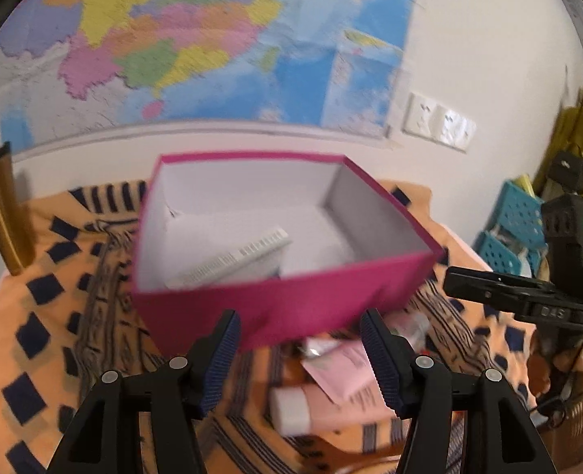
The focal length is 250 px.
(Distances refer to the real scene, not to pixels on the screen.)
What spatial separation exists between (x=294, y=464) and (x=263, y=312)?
0.13 meters

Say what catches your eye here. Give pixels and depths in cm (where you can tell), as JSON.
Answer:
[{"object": "gold flask", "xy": [0, 211]}, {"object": "white-capped tube", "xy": [292, 410], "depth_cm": 15.3}, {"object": "pink packet", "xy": [340, 370], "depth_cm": 18.4}, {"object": "pink box", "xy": [284, 313], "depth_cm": 19.4}, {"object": "patterned cloth", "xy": [52, 329]}]

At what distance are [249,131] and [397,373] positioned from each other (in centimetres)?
37.9

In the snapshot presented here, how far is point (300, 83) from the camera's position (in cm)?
33.9

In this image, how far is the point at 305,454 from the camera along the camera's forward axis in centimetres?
14.3

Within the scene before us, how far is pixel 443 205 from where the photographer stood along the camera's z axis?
0.60 metres

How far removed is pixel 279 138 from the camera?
1.272 feet

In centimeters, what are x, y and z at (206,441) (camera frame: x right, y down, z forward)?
(-7.1, 16.1, 14.1)

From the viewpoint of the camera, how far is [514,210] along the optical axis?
2.012 ft

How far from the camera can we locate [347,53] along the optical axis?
1.051 ft

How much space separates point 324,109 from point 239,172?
0.18m

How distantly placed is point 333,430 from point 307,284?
13.3cm

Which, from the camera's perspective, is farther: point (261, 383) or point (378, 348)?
point (261, 383)

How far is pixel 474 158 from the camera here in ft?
1.73

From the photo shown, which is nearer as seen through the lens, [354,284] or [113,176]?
[354,284]

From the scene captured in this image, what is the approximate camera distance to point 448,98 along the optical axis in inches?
15.93

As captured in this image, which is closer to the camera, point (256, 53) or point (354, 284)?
point (354, 284)

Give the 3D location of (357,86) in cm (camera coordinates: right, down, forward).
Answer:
(10.9, -25.8, 36.2)
